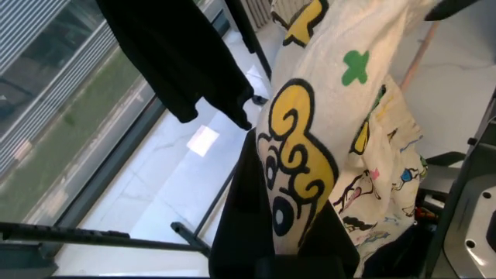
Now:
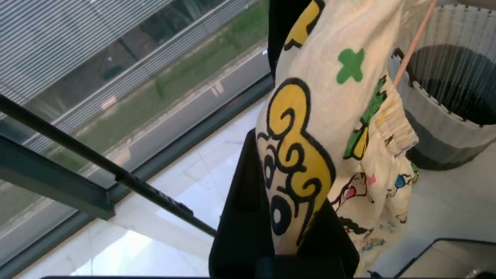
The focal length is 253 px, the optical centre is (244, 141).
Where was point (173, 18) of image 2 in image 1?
[67, 33]
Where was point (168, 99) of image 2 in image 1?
[92, 123]
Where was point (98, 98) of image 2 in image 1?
[6, 147]
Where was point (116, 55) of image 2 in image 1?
[8, 93]
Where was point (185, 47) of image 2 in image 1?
[91, 64]
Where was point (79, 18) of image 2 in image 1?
out of view
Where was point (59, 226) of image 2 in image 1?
out of view
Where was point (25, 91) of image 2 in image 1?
out of view
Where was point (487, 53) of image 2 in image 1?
out of view
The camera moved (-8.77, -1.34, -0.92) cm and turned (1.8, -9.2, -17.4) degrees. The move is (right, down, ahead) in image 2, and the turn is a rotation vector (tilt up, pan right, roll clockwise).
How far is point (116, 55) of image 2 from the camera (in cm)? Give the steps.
Same point in image 1: (8, 93)
Lens distortion: small
With the camera's turn undone = (8, 93) rotated by (-1.8, 9.2, 17.4) degrees = (96, 52)
Parallax in x = 96 - 116 = -20 px
Pixels from centre = 96 - 244 = -148 px
Depth = (focal length · move right - pixels from centre · move ahead) / parallax = (253 · (-8.77) - (-148) · (-0.92)) / (-20) = (-2218.81 - 136.16) / (-20) = -2354.97 / (-20) = 117.7 cm
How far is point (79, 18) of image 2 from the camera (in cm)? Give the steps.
Same point in image 1: out of view, so can't triangulate
Depth by eye ≈ 102.2 cm
